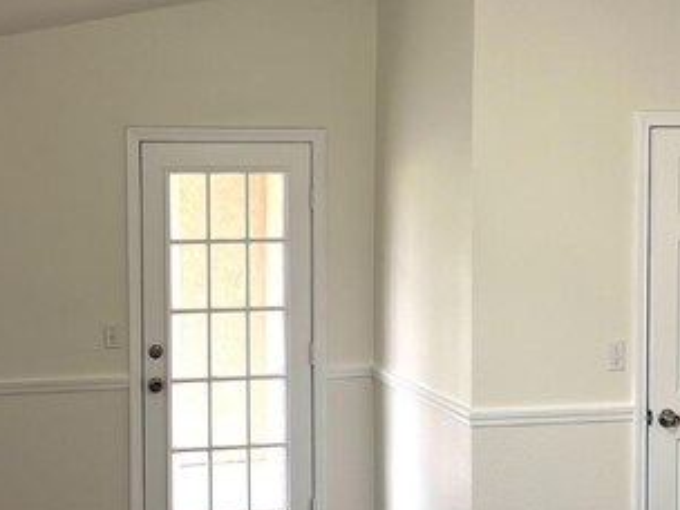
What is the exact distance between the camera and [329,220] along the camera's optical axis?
4277 millimetres

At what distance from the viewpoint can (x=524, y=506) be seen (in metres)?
3.51

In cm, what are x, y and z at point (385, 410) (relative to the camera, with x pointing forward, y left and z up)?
(426, -20, -69)

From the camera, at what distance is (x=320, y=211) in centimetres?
425

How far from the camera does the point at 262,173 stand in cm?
418

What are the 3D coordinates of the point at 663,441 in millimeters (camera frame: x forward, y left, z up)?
(3623, -1176, -686)

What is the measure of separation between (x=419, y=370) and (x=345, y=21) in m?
1.58

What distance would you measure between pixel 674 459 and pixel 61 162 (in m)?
2.68

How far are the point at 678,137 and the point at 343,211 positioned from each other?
1424mm

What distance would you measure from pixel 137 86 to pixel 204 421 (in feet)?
4.96

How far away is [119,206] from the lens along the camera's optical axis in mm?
3992

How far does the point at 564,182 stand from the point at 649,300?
0.54 metres

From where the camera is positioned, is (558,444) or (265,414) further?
(265,414)

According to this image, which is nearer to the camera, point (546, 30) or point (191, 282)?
point (546, 30)

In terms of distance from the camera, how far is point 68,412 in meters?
3.97

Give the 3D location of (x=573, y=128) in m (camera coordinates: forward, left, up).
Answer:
(3.48, -0.83, 0.45)

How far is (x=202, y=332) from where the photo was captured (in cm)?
416

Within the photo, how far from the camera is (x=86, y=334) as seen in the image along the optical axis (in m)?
3.98

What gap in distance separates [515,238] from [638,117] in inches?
24.9

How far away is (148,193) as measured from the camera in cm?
404
